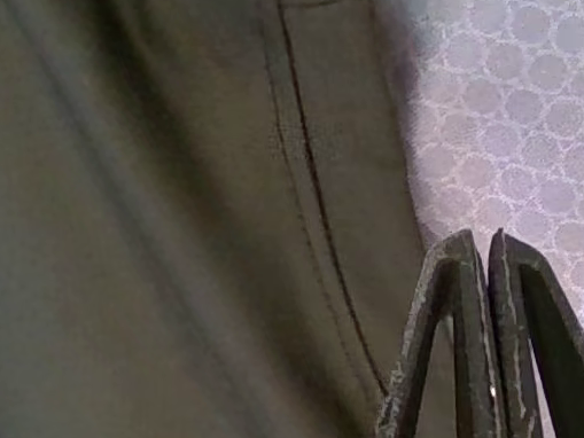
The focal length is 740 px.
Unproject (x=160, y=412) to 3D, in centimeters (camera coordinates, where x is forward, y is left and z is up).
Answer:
(18.1, 3.1, -4.6)

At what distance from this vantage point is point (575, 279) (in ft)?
0.489

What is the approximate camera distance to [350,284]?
0.156 m

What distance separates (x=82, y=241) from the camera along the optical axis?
184mm

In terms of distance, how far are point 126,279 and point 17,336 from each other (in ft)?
0.104

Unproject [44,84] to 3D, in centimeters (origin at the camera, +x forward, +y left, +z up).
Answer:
(18.3, 5.5, 3.0)

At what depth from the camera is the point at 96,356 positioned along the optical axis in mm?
184

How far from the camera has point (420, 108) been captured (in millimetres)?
156

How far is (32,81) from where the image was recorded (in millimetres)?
184

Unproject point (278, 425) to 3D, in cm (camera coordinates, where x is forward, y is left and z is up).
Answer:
(15.4, 0.3, -4.3)

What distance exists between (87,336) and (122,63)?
0.214 feet

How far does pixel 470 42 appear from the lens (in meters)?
0.151

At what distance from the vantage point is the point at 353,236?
156 mm

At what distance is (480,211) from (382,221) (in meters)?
0.021

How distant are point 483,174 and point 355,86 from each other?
0.032 meters

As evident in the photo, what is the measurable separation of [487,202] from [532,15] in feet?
0.127

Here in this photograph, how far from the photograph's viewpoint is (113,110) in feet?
0.517

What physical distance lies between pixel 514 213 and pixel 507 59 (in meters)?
0.032
